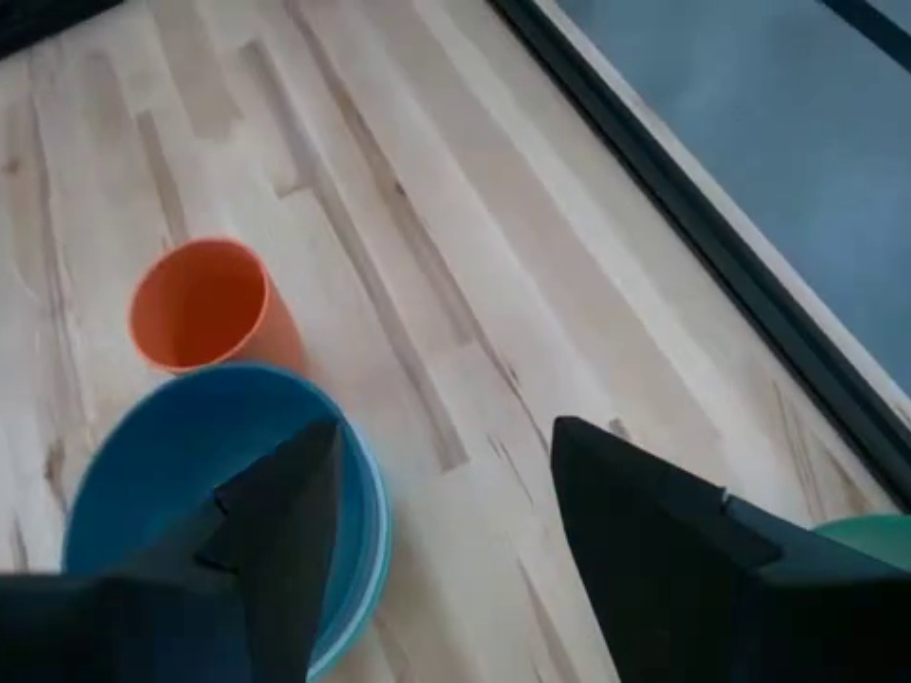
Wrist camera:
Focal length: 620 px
Prompt: In the robot's wrist image, does the tool tip move up or down to aim at the dark teal-blue bowl at [169, 456]?
Response: down

Prompt: In the robot's wrist image, does the tool tip move up or down to aim at the green bowl at [910, 541]?
Response: down

Prompt: Along the direction of approach, how far does the dark teal-blue bowl at [169, 456] lie ahead of the tips? Roughly is fine.
Response: 180 millimeters

Prompt: How far does the arm still need to advance before the fingertips are even with the green bowl at [910, 541]? Roughly is fine.
Response: 121 millimeters

Prompt: Should the end effector go left or right so it's aligned with the green bowl at [910, 541]?
Response: right

Prompt: Side of the dark teal-blue bowl at [169, 456] with respect to the end effector: left or right?
Response: left

